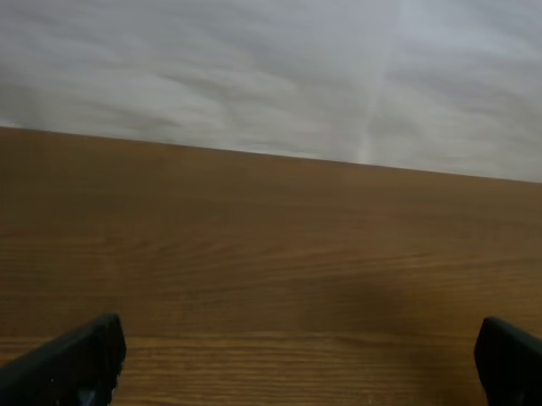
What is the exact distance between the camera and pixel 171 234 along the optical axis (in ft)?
1.343

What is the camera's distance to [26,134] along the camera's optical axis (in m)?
0.555

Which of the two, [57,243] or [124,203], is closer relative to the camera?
[57,243]

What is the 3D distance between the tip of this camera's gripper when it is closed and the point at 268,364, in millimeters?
209

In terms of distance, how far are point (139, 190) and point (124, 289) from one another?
0.578 feet

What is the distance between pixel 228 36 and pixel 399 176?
36.7 centimetres

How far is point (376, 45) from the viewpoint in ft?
1.843

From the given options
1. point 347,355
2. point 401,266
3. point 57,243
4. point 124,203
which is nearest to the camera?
point 347,355

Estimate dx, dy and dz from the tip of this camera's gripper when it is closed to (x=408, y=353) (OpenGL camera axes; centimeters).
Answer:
(11.3, -9.6, -21.4)

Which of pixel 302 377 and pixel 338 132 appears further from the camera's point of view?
pixel 338 132

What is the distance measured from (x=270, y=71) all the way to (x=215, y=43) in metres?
0.091

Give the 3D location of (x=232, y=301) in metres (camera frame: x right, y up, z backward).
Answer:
(-0.035, -0.090, -0.336)

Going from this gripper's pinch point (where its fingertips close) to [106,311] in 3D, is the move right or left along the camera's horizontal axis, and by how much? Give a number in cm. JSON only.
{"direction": "left", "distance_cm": 14.1}

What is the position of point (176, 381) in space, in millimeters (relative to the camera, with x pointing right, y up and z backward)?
(-67, -127, -264)

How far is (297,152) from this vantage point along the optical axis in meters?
0.650

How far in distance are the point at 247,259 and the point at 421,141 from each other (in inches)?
17.30

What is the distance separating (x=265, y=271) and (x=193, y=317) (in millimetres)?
91

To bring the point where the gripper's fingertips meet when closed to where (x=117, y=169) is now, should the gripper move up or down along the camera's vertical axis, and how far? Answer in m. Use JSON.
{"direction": "up", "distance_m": 0.081}

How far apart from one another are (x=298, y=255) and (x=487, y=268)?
243 millimetres

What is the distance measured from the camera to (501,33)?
1.850 ft

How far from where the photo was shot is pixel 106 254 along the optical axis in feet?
1.202

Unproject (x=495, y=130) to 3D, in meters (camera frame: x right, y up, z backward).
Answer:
(0.422, 0.137, -0.655)

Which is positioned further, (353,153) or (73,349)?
(353,153)

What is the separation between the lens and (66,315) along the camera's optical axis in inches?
11.77

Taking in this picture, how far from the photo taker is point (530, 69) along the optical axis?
23.58 inches

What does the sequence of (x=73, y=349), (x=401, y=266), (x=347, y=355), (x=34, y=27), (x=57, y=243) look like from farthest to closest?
(x=34, y=27)
(x=401, y=266)
(x=57, y=243)
(x=347, y=355)
(x=73, y=349)

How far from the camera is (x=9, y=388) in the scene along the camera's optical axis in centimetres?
6.8
